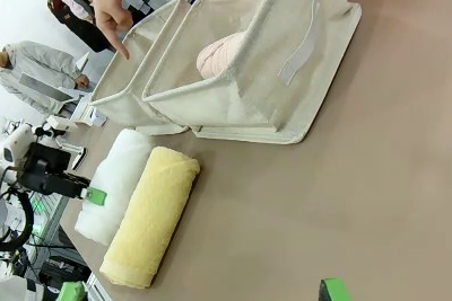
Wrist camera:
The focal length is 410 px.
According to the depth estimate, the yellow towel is 57.9 centimetres from the camera.
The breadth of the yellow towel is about 7.2 centimetres.
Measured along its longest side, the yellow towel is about 20.5 centimetres.
